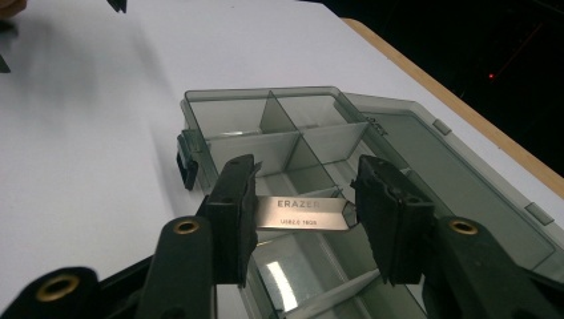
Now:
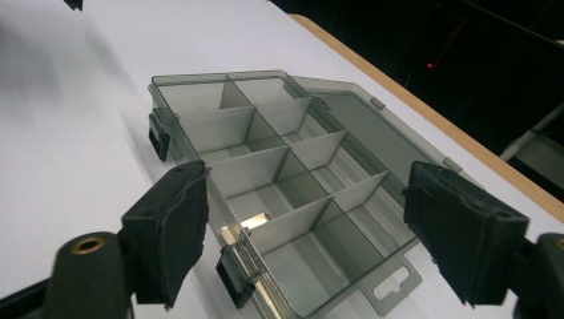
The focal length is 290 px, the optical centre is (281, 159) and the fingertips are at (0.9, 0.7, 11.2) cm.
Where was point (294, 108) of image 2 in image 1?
[346, 134]
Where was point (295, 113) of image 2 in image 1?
[347, 140]
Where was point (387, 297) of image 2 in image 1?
out of view
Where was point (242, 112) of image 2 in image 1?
[286, 138]
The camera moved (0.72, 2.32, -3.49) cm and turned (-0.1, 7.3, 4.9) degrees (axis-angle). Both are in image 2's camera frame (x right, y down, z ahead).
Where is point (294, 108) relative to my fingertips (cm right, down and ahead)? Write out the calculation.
In image 1: (346, 134)
Lens distortion: small
Without the rotation = (346, 134) rotated by (0.1, -7.3, -4.9) degrees = (306, 130)
Disparity in y = 130 - 108 = 22 px
Pixels from centre = 130 - 159 = -29 px
Depth = (focal length * move down - pixels from centre * move ahead) / disparity = (290 * 2.32 - (-29) * (-3.49)) / 22 = (672.8 - 101.21) / 22 = 571.59 / 22 = 26.0 cm
Right of the camera = (x - centre x) * depth / focal length = (294 - 281) * 26.0 / 290 = 1.2 cm
Down from the camera = (y - centre y) * depth / focal length = (108 - 159) * 26.0 / 290 = -4.6 cm
Offset = (right, down, depth) - fingertips = (1.2, -4.6, 26.0) - (0.9, 0.7, 11.2) = (0.3, -5.3, 14.8) cm
Would closing now pinch that exact spot? no
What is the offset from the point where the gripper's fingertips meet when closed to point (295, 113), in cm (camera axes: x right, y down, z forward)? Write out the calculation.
In image 1: (347, 140)
Lens distortion: small
Without the rotation = (347, 140) rotated by (0.1, -7.3, -4.9) degrees = (307, 136)
Disparity in y = 136 - 113 = 23 px
Pixels from centre = 136 - 159 = -23 px
Depth = (focal length * move down - pixels from centre * move ahead) / disparity = (290 * 2.32 - (-23) * (-3.49)) / 23 = (672.8 - 80.27) / 23 = 592.53 / 23 = 25.8 cm
Right of the camera = (x - centre x) * depth / focal length = (295 - 281) * 25.8 / 290 = 1.2 cm
Down from the camera = (y - centre y) * depth / focal length = (113 - 159) * 25.8 / 290 = -4.1 cm
Offset = (right, down, depth) - fingertips = (1.2, -4.1, 25.8) - (0.9, 0.7, 11.2) = (0.3, -4.8, 14.6) cm
Would closing now pinch that exact spot? no
